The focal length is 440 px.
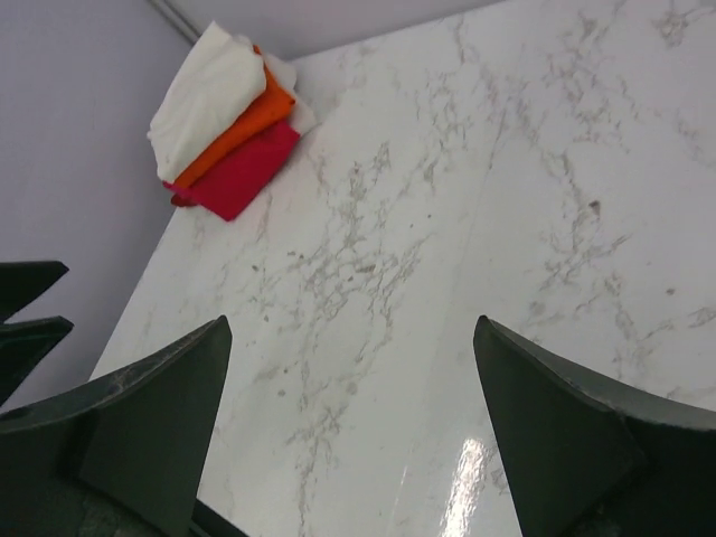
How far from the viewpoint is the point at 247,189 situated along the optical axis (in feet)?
2.18

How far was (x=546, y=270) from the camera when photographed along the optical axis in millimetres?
389

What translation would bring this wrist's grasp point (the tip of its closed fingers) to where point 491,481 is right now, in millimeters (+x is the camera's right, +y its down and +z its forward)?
(108, 145, 190)

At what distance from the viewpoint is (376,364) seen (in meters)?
0.44

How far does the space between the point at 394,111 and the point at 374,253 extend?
0.722 ft

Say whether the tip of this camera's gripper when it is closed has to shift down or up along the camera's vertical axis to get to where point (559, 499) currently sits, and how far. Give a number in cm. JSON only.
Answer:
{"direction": "down", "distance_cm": 2.6}

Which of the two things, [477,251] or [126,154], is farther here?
[126,154]

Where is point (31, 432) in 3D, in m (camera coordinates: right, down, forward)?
(-0.045, 0.023, 0.060)

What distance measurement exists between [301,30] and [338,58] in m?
0.09

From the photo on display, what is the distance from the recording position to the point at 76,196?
724mm

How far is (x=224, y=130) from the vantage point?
61.4 cm

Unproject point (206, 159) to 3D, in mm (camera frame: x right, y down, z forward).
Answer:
(-214, -158, 624)

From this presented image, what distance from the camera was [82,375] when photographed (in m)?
0.77

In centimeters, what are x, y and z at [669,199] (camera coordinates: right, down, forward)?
(26.0, -5.8, 35.9)

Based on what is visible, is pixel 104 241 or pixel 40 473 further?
pixel 104 241

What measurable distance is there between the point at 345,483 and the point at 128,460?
0.36 metres

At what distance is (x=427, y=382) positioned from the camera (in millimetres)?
403

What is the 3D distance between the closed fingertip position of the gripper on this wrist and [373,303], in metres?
0.33

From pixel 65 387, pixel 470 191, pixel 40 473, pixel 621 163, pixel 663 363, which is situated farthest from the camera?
pixel 65 387

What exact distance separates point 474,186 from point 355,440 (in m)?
0.29

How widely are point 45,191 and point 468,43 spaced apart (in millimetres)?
677

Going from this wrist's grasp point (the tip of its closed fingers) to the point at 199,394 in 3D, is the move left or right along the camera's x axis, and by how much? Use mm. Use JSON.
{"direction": "left", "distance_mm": 42}

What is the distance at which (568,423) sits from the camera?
84 millimetres

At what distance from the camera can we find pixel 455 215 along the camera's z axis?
467mm

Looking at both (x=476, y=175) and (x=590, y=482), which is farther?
(x=476, y=175)

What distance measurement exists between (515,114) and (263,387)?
16.55 inches

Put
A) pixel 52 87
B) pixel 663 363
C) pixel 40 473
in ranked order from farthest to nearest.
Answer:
pixel 52 87 → pixel 663 363 → pixel 40 473
